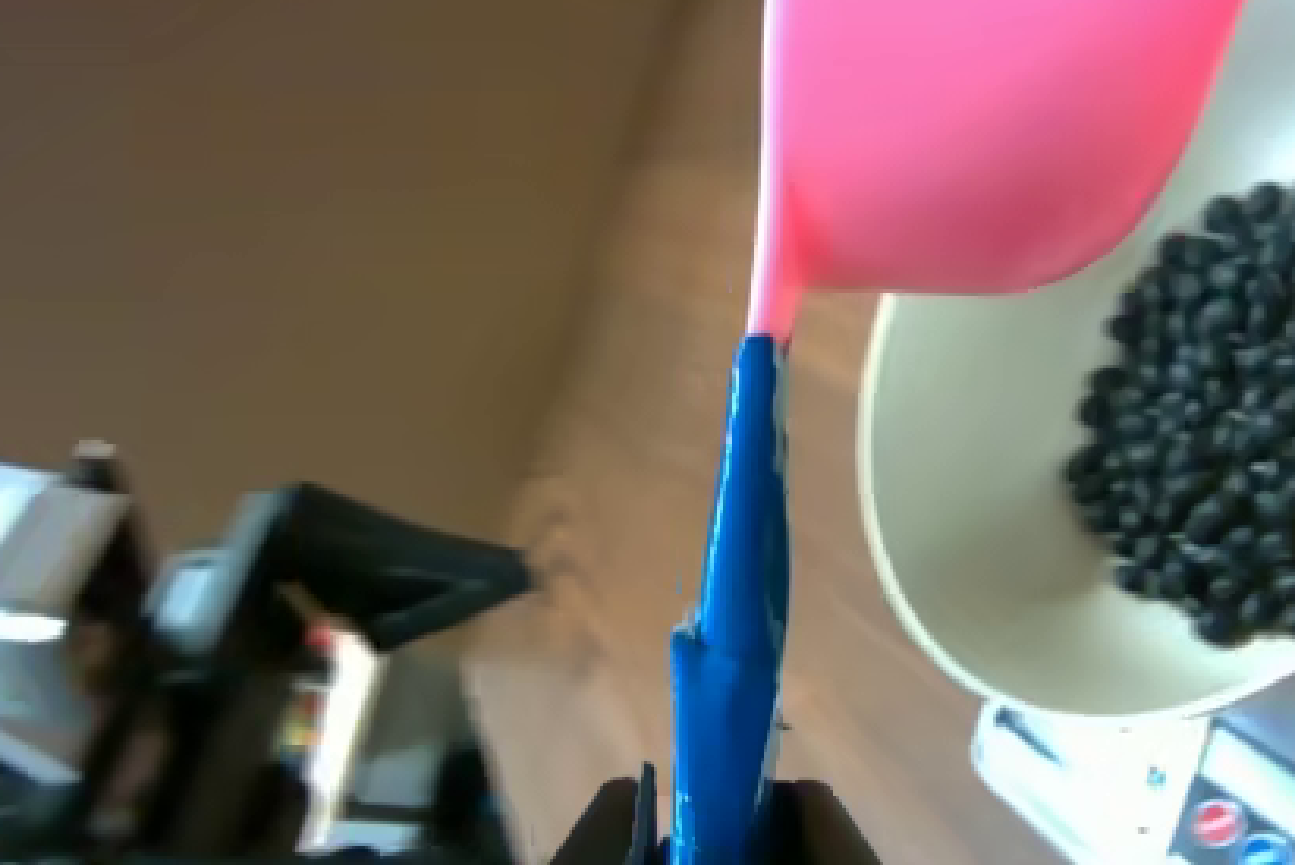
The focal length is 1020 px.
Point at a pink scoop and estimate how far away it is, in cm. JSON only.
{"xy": [1001, 20], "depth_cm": 9.6}
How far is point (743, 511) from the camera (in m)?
0.084
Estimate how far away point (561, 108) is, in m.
0.904
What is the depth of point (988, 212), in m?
0.107
